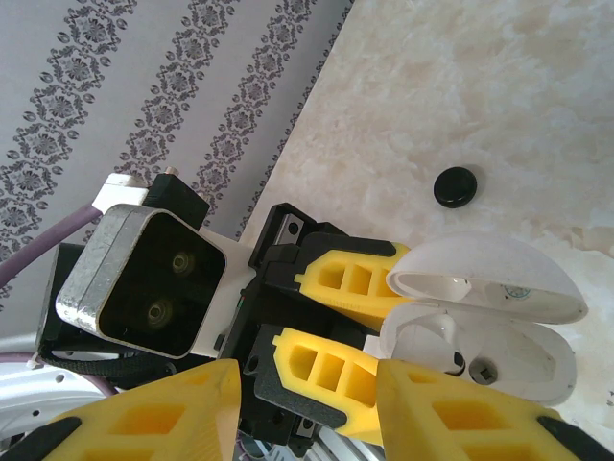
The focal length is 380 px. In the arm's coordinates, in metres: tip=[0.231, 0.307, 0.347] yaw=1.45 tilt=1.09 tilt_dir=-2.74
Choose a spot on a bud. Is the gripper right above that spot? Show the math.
Bud: pixel (436, 340)
Spot straight below the gripper: (579, 396)
Offset right in the image ~ 0.021 m (as if seen from straight overhead; perspective puts the point's pixel left of the landing spot)
Offset up in the image ~ 0.010 m
Image right, in the arm's axes = (cos(yaw), sin(yaw)) = (cos(1.45), sin(1.45)) = (0.121, 0.993)
Image up, in the arm's axes = (-sin(yaw), cos(yaw)) = (-0.993, 0.121)
Move = offset right * image right + offset up * image up = 0.021 * (0.121, 0.993) + 0.010 * (-0.993, 0.121) = (-0.007, 0.022) m
New position = tip + move = (0.231, 0.307) + (-0.007, 0.022) = (0.224, 0.329) m
Length of the move = sqrt((-0.007)**2 + 0.022**2) = 0.023 m
Lined up (within 0.02 m)? 0.023 >= 0.02, so no
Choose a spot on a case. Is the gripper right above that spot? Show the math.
Case: pixel (518, 360)
Spot straight below the gripper: (579, 396)
Offset right in the image ~ 0.038 m (as if seen from straight overhead; perspective puts the point's pixel left of the landing spot)
Offset up in the image ~ 0.004 m
Image right, in the arm's axes = (cos(yaw), sin(yaw)) = (cos(1.45), sin(1.45)) = (0.121, 0.993)
Image up, in the arm's axes = (-sin(yaw), cos(yaw)) = (-0.993, 0.121)
Move = offset right * image right + offset up * image up = 0.038 * (0.121, 0.993) + 0.004 * (-0.993, 0.121) = (0.001, 0.038) m
New position = tip + move = (0.231, 0.307) + (0.001, 0.038) = (0.232, 0.345) m
Length of the move = sqrt(0.001**2 + 0.038**2) = 0.038 m
Lined up (within 0.02 m)? 0.038 >= 0.02, so no
